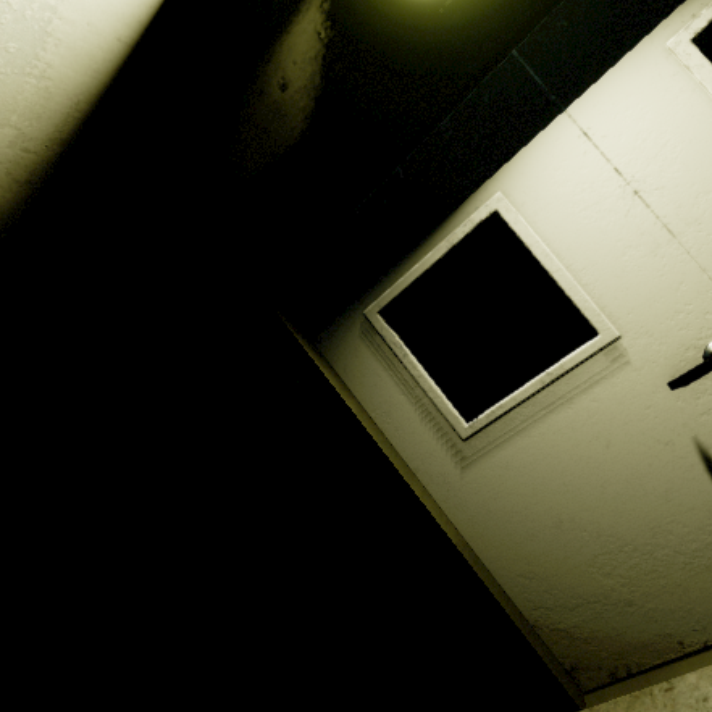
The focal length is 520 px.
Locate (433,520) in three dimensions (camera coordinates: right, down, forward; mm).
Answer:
(371, 795, 2464)

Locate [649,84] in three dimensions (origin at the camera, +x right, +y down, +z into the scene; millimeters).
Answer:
(1097, -1009, 1978)

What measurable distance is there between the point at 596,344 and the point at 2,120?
257 centimetres

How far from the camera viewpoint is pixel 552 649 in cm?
248

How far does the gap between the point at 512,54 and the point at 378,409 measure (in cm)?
164

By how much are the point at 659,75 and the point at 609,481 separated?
162 centimetres

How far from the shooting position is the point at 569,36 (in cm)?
205

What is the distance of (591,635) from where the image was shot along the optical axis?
2.40 meters

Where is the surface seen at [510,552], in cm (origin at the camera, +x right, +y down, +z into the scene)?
(74, 95, 247)

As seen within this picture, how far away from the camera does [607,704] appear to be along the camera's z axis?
2.29m

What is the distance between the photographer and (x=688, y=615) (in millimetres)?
2232

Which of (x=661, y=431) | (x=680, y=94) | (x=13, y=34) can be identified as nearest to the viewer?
(x=13, y=34)

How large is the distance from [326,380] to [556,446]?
3.61 feet

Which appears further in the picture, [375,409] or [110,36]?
[375,409]

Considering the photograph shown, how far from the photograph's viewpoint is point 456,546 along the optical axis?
8.02 feet

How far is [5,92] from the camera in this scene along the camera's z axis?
1.98 meters

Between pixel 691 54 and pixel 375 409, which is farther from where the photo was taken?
pixel 375 409

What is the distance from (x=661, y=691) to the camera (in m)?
2.17

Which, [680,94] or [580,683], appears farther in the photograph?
[580,683]

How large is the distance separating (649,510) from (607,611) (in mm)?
531

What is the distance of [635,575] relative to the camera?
228cm

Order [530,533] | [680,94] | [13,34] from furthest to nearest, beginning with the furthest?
[530,533]
[680,94]
[13,34]

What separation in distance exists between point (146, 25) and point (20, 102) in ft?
1.95
